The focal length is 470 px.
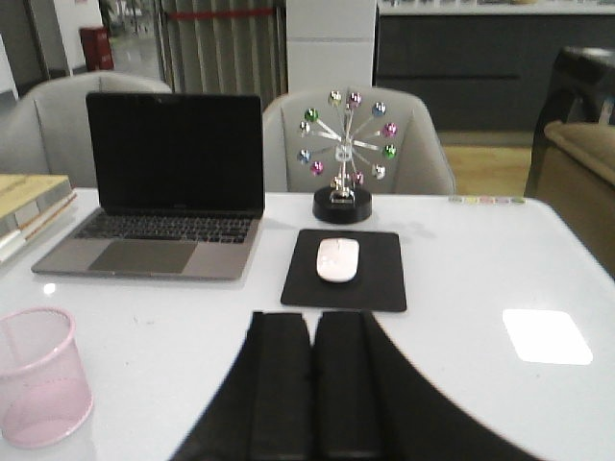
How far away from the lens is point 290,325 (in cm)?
10.9

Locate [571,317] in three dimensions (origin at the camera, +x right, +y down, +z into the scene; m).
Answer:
(0.330, 0.121, 0.590)

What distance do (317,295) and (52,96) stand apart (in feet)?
3.078

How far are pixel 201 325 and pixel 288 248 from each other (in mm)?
205

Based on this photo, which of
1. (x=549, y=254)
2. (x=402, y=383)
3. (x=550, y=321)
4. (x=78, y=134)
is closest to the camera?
(x=402, y=383)

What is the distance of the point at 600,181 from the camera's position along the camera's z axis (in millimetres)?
1324

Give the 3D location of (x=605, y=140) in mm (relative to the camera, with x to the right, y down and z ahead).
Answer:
(866, -227, 1373)

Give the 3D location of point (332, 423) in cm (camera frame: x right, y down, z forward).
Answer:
(0.5, 3.5, 8.2)

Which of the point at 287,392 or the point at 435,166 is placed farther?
the point at 435,166

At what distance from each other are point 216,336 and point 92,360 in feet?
0.451

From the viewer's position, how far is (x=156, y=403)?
481mm

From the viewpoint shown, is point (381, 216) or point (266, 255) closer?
point (266, 255)

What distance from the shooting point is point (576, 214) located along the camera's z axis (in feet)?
4.659

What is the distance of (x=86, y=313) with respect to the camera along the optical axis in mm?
610

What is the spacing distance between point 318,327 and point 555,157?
66.79 inches

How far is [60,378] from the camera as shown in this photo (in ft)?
1.383

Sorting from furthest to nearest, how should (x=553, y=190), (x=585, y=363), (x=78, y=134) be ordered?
(x=553, y=190) → (x=78, y=134) → (x=585, y=363)

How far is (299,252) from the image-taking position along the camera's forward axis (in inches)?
28.65

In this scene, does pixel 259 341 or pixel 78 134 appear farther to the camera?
pixel 78 134

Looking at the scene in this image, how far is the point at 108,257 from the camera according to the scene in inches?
27.88

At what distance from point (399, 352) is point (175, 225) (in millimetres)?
737

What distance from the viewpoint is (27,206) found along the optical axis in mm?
750

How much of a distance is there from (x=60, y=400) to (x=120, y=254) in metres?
0.311
